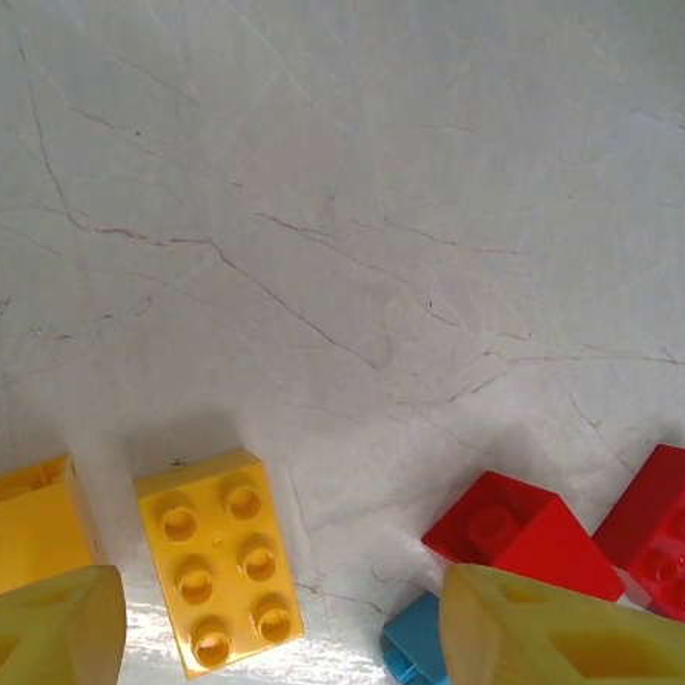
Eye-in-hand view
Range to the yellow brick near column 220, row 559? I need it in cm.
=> 14.6
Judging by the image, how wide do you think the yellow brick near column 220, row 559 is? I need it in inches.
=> 1.2
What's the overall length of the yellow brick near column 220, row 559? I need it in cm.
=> 4.9
